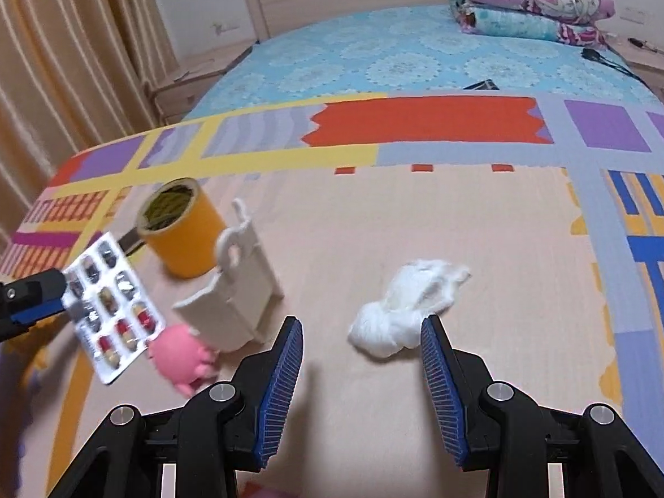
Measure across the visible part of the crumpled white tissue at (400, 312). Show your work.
Physical span: about 5.2 cm
Opposite edges: (366, 354), (444, 260)
Span in pixels = sqrt((444 - 366)^2 + (354 - 260)^2) = 122 px
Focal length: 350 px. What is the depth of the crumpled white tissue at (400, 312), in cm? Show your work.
Depth = focal length * physical span / span in pixels = 350 * 5.2 / 122 = 14.9 cm
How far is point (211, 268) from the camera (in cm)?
19.2
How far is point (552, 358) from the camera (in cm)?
13.0
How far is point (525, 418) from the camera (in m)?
0.067
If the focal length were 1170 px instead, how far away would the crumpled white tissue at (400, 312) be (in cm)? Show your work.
Depth = focal length * physical span / span in pixels = 1170 * 5.2 / 122 = 49.9 cm
